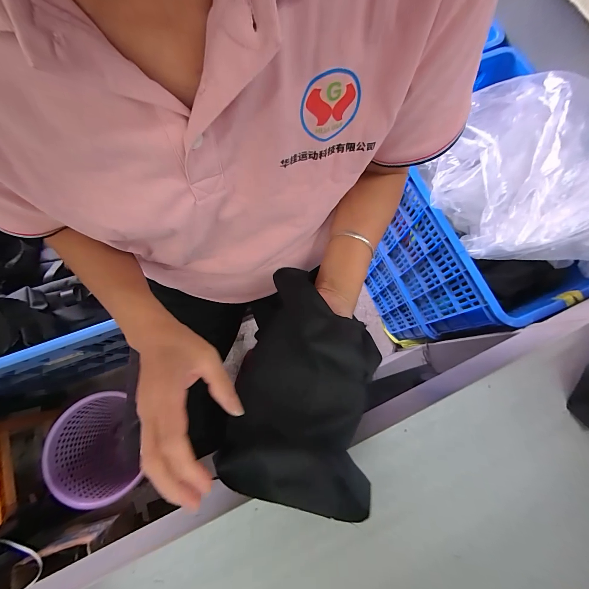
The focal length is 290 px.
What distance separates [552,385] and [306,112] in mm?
453

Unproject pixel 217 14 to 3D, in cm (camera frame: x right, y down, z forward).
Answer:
(-3.7, -13.5, 13.8)

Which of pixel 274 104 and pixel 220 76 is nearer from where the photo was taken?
pixel 220 76

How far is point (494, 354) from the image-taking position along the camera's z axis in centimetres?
44.5

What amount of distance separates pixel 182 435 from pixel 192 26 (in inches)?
10.24

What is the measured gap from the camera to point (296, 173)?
0.788ft

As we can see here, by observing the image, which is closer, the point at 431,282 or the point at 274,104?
the point at 274,104

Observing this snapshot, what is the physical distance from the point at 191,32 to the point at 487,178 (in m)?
0.58

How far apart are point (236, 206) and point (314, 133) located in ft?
0.31

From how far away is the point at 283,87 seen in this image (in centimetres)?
17.9

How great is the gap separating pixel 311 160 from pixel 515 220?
1.628 ft

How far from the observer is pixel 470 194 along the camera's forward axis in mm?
596

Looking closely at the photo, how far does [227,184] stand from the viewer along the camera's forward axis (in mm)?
239

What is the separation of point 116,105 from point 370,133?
176mm

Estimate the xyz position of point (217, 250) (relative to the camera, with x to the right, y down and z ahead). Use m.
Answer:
(-0.090, -0.051, 0.334)

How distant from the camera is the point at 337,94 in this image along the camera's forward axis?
0.641 feet

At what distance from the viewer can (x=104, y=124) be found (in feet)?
0.58

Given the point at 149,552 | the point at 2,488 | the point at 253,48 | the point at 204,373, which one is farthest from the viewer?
the point at 2,488

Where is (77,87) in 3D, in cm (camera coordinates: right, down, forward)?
(-12.1, -11.6, 16.0)

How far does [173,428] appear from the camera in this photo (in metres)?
0.22

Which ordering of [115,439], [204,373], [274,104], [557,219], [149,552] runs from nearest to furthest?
1. [274,104]
2. [204,373]
3. [149,552]
4. [557,219]
5. [115,439]

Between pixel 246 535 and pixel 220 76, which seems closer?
pixel 220 76

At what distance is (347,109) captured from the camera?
211 mm
